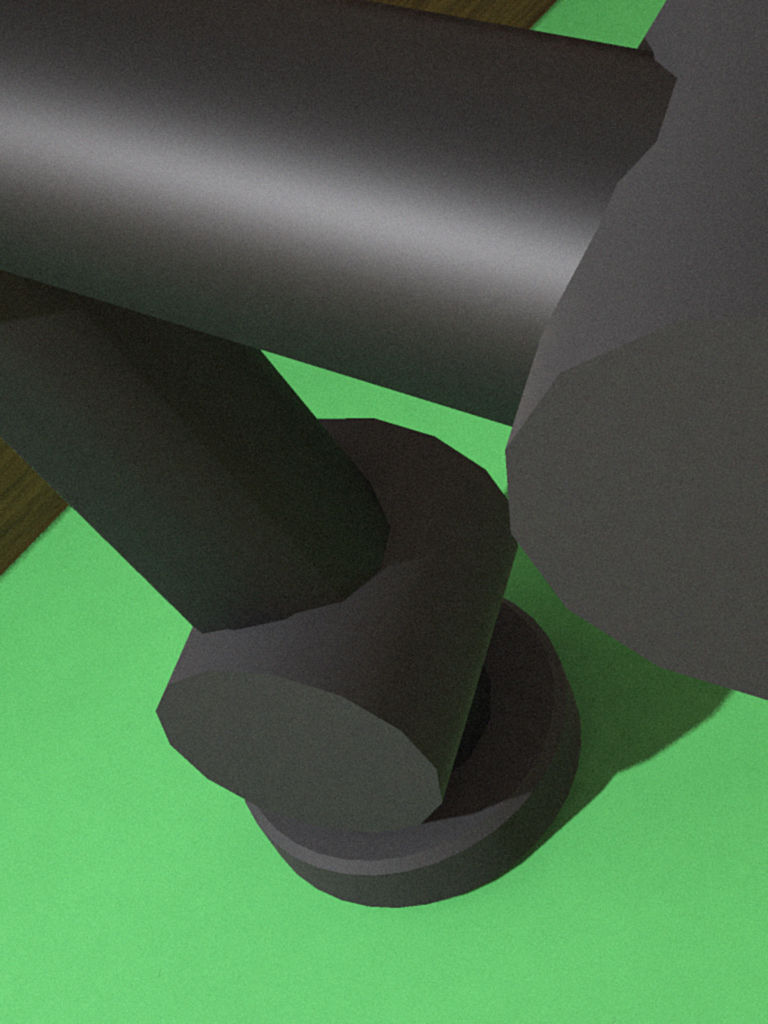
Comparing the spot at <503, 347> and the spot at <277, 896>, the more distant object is the spot at <277, 896>.
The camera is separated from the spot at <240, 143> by 315 millimeters.
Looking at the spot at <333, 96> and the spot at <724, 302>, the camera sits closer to the spot at <724, 302>.
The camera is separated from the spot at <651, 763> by 609 millimeters.
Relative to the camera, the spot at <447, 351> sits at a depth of 306 millimeters.
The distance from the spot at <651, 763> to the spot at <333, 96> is 372 millimeters.
